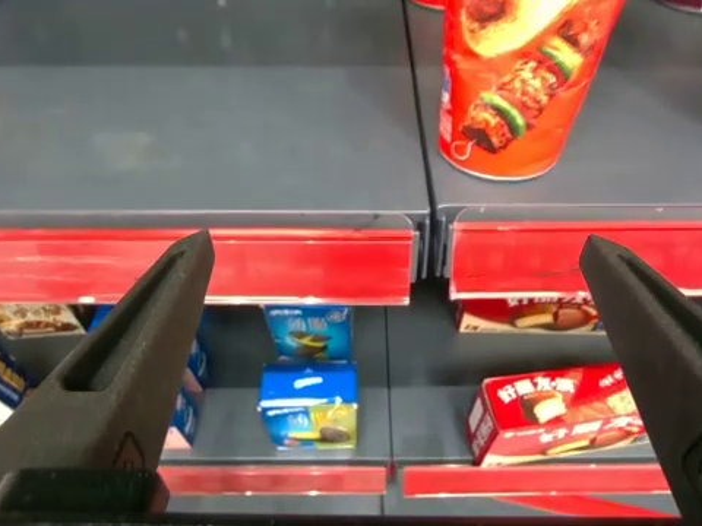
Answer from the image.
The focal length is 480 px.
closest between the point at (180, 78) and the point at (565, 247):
the point at (565, 247)
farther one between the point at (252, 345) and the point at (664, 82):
the point at (252, 345)
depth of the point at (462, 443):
59 cm
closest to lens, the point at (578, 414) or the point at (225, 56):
the point at (225, 56)
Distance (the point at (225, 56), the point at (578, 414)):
47 cm
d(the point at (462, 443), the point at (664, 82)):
45 cm
